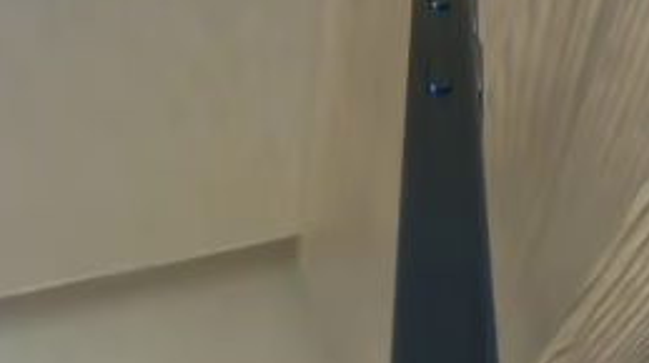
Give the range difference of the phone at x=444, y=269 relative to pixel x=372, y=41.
Roughly -0.523 m.
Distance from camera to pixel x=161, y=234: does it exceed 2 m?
No.
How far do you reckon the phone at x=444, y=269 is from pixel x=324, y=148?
Roughly 0.708 m.
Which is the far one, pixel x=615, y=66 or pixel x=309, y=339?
Pixel x=309, y=339.
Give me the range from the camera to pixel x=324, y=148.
Roughly 0.793 m.
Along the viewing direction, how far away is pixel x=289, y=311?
Roughly 1.012 m.
